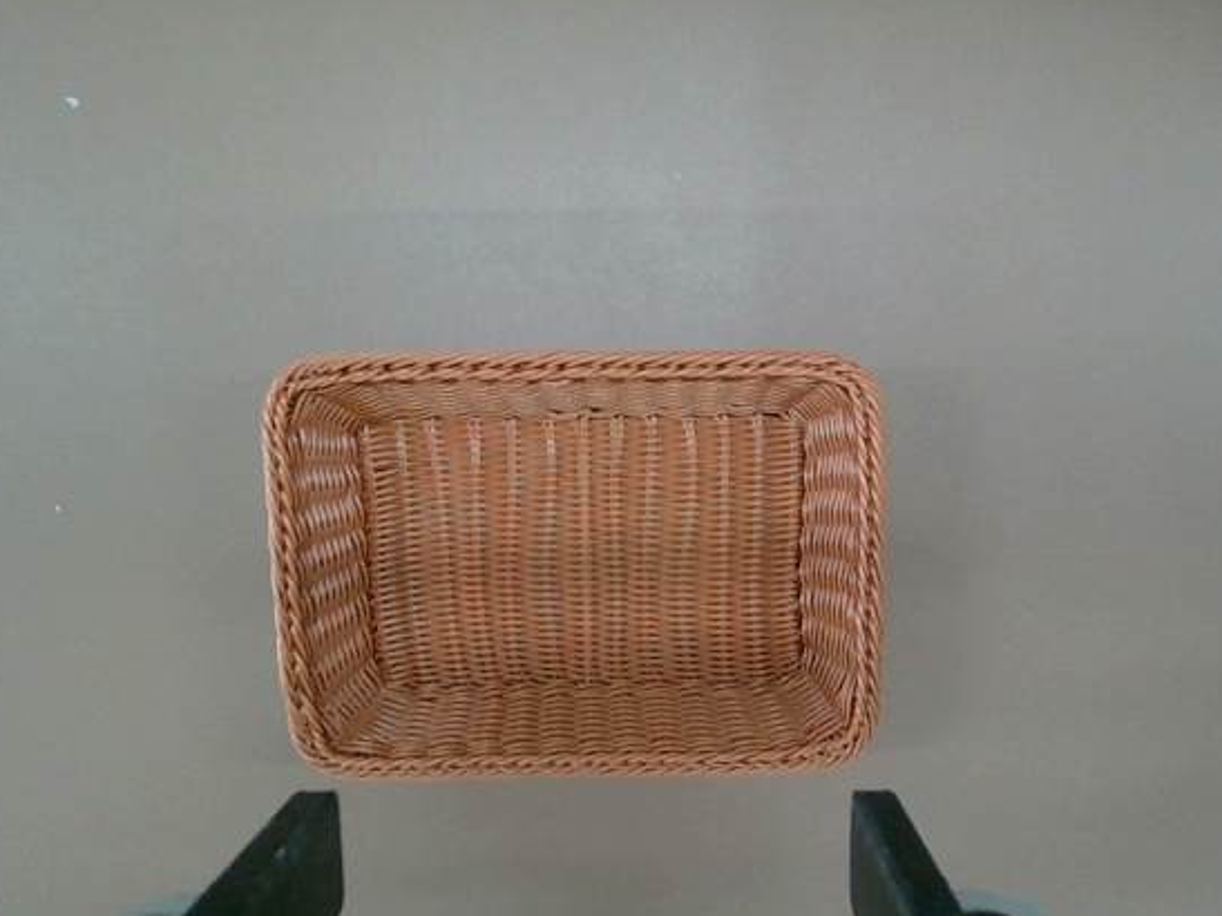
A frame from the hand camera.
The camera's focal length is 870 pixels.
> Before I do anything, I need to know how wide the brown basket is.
23.8 cm
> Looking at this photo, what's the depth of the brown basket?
54.4 cm
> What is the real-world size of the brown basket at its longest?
33.7 cm
